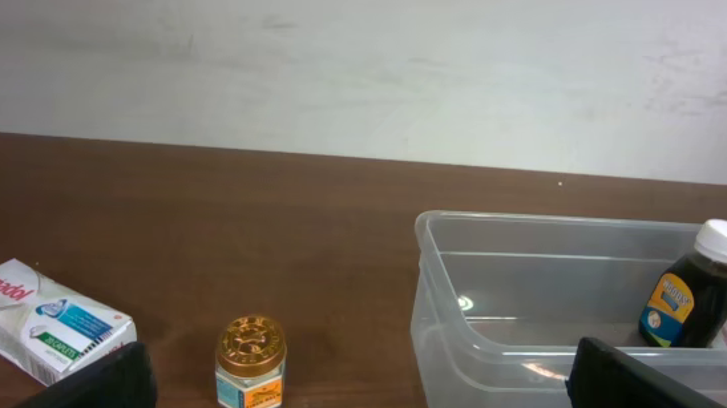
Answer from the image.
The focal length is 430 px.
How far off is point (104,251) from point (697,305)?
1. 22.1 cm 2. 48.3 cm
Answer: 2
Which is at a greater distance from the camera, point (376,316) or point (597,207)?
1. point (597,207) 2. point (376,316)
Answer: 1
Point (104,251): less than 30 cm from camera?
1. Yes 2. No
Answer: 2
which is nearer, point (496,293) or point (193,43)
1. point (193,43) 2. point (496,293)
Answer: 2
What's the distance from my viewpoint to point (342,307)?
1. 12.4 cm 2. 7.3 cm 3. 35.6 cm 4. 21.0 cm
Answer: 3
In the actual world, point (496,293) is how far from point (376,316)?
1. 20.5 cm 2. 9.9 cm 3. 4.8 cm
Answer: 2
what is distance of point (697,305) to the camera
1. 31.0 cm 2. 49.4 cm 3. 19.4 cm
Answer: 1
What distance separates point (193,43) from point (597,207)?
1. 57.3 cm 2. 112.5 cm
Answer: 1
